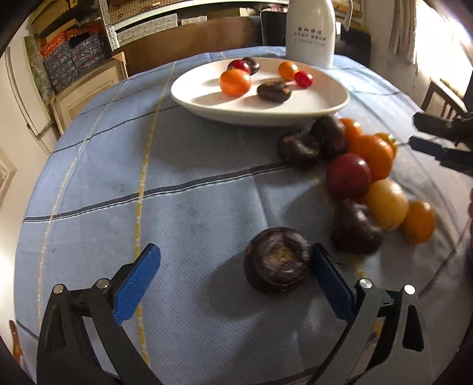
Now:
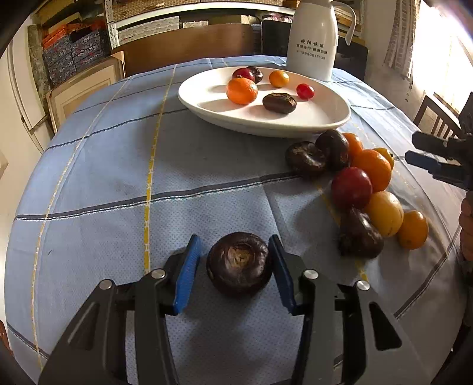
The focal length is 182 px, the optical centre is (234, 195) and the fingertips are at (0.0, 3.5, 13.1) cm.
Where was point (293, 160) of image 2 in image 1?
[284, 149]
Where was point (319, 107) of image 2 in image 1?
[316, 94]
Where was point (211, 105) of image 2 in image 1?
[205, 99]
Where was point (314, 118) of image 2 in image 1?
[310, 105]
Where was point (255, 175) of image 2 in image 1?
[246, 166]
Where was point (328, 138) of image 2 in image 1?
[321, 124]
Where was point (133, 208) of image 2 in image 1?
[127, 205]
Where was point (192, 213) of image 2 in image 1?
[180, 207]
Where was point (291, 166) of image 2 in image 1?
[283, 155]
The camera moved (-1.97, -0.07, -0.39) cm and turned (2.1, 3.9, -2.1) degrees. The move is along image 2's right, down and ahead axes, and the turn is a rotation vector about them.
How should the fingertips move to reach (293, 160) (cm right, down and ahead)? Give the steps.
In image 1: (284, 149)
Lens distortion: small
Corrected for the turn = (284, 149) rotated by (-2.1, -3.9, 2.1) degrees = (272, 158)
Disparity in x = 272 - 293 = -21 px
Pixels from centre = 272 - 234 = 38 px
Depth = (focal length · move right - pixels from centre · move ahead) / disparity = (182 · (-1.97) - 38 · (-0.39)) / (-21) = (-358.54 - (-14.82)) / (-21) = -343.72 / (-21) = 16.4 cm
Right of the camera ≈ 5.7 cm
Down from the camera ≈ -3.3 cm
From the fingertips = (right, down, depth) - fingertips = (5.7, -3.3, 16.4) - (0.0, 3.5, 13.1) = (5.7, -6.8, 3.3) cm
Would closing now pinch that exact spot? no
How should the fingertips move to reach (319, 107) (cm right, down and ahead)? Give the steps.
In image 1: (316, 94)
Lens distortion: too large to triangulate
Depth by eye ≈ 25.1 cm
Right of the camera ≈ 14.0 cm
Down from the camera ≈ -14.4 cm
From the fingertips = (right, down, depth) - fingertips = (14.0, -14.4, 25.1) - (0.0, 3.5, 13.1) = (14.0, -17.9, 12.0) cm
Would closing now pinch that exact spot? no
